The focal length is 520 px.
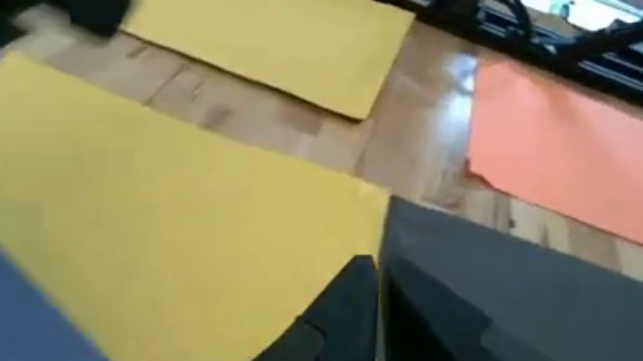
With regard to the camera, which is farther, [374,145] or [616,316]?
[374,145]

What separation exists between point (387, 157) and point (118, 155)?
0.20m

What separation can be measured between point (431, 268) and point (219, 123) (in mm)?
194

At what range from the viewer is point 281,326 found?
0.969 feet

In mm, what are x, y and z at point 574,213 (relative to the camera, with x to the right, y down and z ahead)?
(214, 28, 435)

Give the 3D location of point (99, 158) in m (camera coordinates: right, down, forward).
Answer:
(-0.149, -0.015, 0.352)

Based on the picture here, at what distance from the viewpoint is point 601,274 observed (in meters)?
0.39

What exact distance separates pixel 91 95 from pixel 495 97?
1.257 feet

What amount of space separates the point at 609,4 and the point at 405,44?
8.211ft

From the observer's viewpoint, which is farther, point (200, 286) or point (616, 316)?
point (616, 316)

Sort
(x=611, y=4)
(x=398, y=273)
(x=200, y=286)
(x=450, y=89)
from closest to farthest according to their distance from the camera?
(x=398, y=273)
(x=200, y=286)
(x=450, y=89)
(x=611, y=4)

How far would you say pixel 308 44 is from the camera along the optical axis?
20.44 inches

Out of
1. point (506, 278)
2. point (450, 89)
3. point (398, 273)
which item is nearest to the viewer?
point (398, 273)

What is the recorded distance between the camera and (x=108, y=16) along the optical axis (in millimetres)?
158

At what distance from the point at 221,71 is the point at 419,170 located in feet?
0.62

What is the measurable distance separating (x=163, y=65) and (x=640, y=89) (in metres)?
0.53

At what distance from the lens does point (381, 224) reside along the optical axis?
36.9cm

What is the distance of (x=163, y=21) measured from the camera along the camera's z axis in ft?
1.59

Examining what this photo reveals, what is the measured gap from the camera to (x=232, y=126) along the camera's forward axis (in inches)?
16.10

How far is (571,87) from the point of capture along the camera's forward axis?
59.6 centimetres

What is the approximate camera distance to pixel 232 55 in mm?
474

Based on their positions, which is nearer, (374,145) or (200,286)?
(200,286)

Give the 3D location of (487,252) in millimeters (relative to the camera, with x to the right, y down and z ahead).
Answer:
(121, 52, 377)
